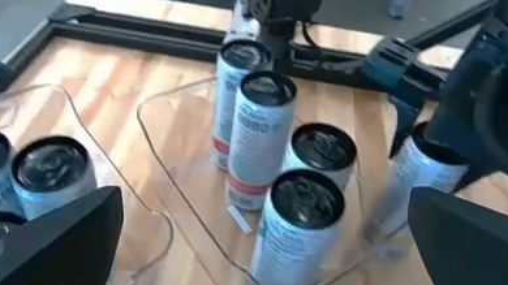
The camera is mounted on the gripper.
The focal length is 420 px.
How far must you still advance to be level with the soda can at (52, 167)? About 17.9 centimetres.
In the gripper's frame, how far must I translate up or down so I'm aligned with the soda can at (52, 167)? Shift 7.1 centimetres down.
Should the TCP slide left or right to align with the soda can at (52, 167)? Looks like left.
